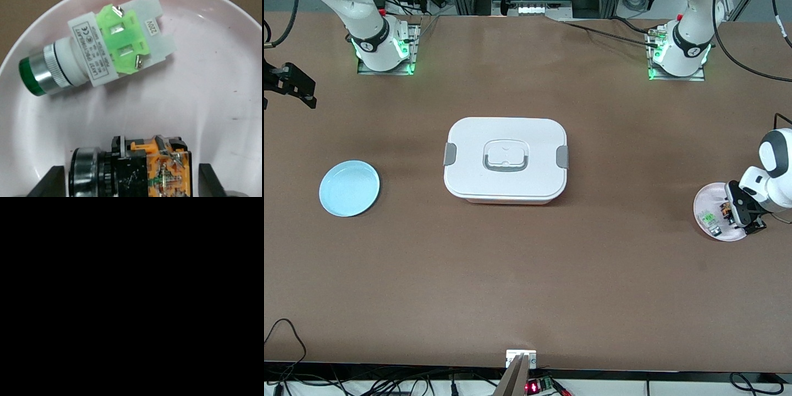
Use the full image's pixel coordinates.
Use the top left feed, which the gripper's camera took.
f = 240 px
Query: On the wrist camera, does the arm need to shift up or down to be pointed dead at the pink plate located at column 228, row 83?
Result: up
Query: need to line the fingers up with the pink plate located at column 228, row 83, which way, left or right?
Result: right
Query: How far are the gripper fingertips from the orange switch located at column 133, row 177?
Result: 3.6 cm
